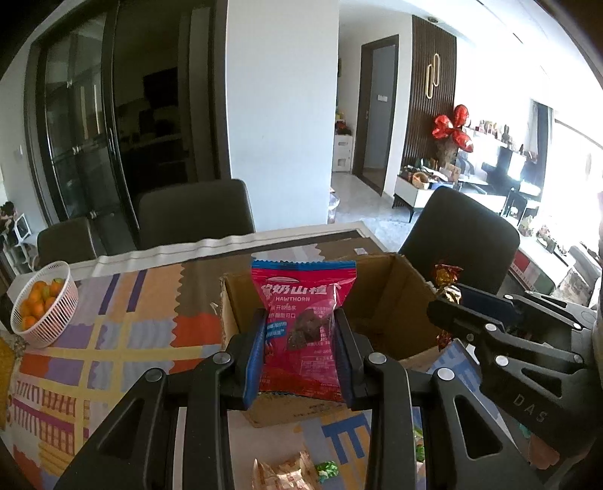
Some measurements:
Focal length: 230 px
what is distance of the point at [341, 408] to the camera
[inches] 9.7 inches.
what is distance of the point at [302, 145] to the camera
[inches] 47.3 inches.
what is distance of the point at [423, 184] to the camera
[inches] 76.2 inches.
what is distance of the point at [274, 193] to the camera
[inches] 52.8 inches.
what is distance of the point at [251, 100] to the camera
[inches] 38.6 inches.
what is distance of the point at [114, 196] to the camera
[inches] 45.9 inches.
